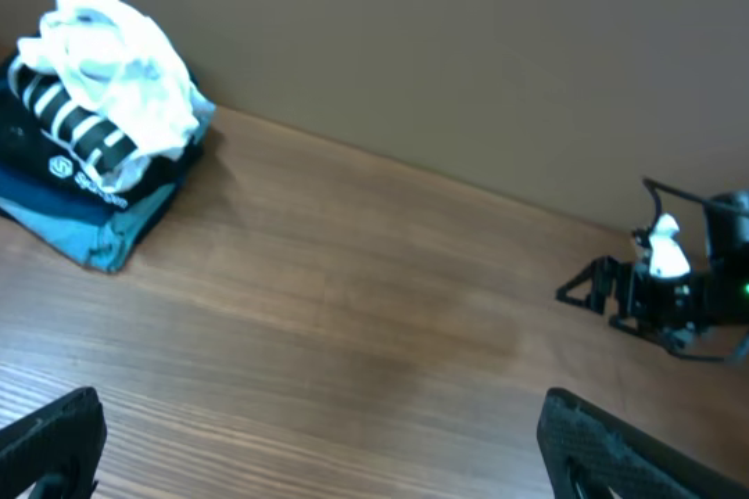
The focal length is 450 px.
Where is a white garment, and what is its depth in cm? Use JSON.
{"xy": [100, 46], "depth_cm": 47.8}
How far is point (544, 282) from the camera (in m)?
0.747
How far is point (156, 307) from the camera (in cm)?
54.9
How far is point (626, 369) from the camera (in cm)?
68.8
